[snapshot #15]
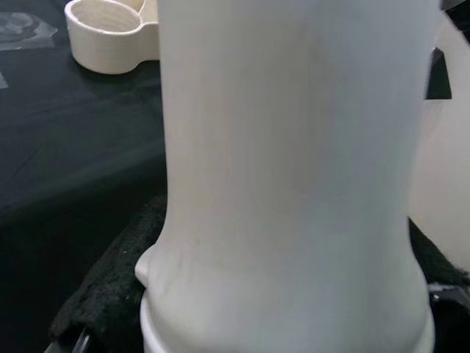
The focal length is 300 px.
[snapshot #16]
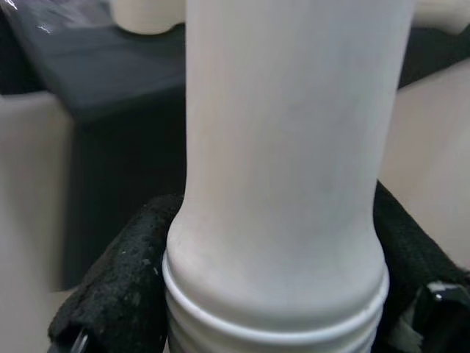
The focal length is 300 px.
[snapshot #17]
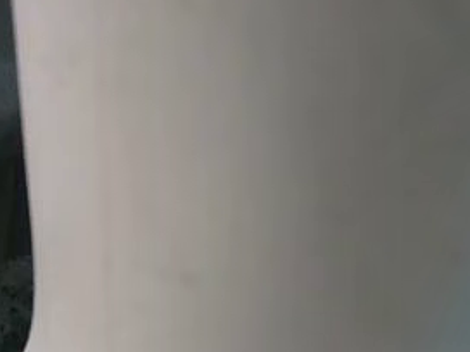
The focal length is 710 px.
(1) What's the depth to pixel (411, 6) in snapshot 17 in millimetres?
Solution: ~50 millimetres
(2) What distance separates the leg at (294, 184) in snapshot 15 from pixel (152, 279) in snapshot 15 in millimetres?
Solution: ~33 millimetres
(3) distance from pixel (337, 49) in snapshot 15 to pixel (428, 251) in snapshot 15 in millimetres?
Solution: ~50 millimetres
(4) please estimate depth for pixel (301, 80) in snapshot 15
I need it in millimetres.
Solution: ~48 millimetres
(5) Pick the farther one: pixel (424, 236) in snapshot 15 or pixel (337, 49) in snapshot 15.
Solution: Pixel (424, 236) in snapshot 15
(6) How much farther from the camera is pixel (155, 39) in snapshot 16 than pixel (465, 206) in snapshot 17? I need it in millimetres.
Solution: 198 millimetres
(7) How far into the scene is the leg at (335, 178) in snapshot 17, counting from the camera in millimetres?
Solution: ~53 millimetres
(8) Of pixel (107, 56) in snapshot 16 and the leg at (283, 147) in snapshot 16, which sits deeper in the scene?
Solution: Pixel (107, 56) in snapshot 16
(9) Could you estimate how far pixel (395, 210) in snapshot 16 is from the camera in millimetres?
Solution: ~68 millimetres
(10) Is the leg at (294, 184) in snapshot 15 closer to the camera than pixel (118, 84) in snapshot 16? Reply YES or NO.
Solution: YES
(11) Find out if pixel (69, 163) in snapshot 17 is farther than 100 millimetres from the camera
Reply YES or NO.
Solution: NO
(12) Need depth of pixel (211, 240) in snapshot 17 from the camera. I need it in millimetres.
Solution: ~55 millimetres
